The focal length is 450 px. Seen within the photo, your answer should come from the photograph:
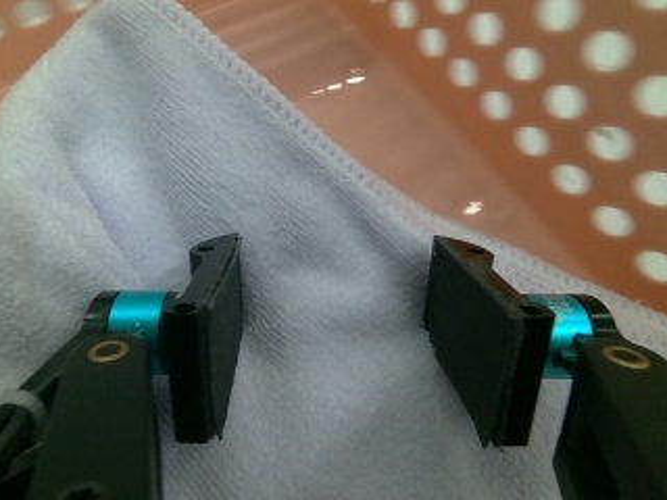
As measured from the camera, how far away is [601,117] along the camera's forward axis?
11.5 cm

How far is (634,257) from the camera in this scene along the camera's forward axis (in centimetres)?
12.5

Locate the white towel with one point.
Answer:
(111,261)

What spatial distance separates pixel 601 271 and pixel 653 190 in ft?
0.096

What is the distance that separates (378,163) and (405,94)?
0.104 feet

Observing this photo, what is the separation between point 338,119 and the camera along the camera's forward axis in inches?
6.11

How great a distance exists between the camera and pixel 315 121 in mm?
154

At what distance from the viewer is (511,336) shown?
0.242ft

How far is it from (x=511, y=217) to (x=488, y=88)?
0.040 metres

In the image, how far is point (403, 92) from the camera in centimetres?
16.3

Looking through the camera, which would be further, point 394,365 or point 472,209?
point 472,209

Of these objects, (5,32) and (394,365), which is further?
(5,32)

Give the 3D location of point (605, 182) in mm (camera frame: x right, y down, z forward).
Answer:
(69, -17, 122)

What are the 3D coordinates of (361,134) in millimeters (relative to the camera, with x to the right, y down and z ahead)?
(9, -39, 154)

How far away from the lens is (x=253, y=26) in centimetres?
17.0

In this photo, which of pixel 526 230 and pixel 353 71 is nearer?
pixel 526 230

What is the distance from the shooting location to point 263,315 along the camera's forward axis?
0.336ft
